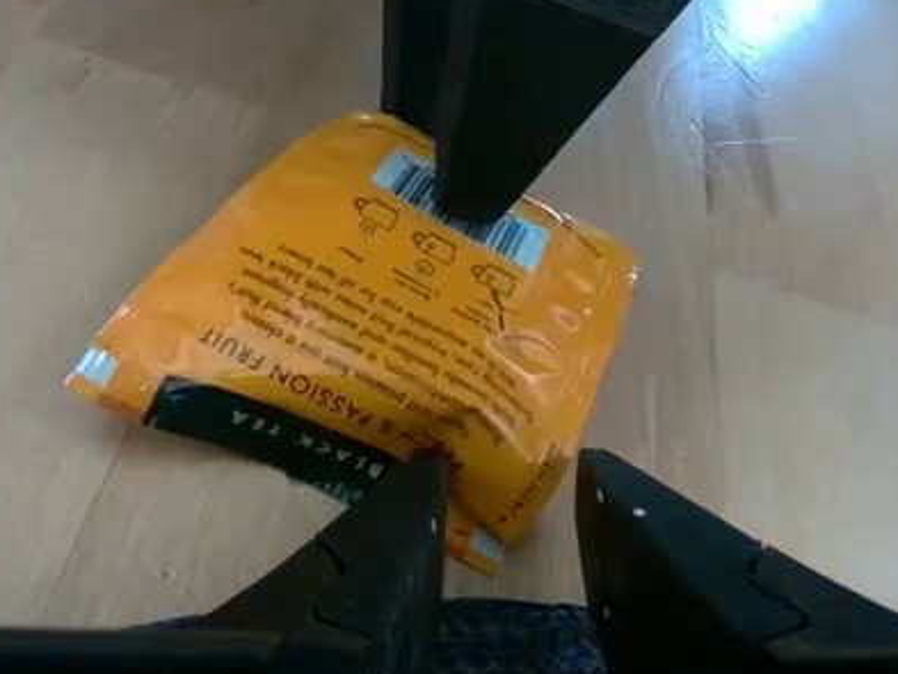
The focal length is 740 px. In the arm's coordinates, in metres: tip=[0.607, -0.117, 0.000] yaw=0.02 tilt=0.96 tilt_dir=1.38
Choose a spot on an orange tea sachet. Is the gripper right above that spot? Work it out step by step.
Orange tea sachet: at (346, 327)
Spot straight below the gripper: (488, 483)
Error right in the image ≈ -0.023 m
Error up in the image ≈ 0.020 m
Image right, in the arm's axes = (cos(yaw), sin(yaw)) = (cos(0.02), sin(0.02)) = (1.000, 0.020)
Image up, in the arm's axes = (-sin(yaw), cos(yaw)) = (-0.020, 1.000)
Move = error right × image right + error up × image up = -0.023 × (1.000, 0.020) + 0.020 × (-0.020, 1.000) = (-0.023, 0.020) m
Goal = tip + move = (0.607, -0.117) + (-0.023, 0.020) = (0.584, -0.097) m
Length of the move = √((-0.023)² + 0.020²) = 0.030 m
Lined up (within 0.02 m)? 0.030 ≥ 0.02, so no
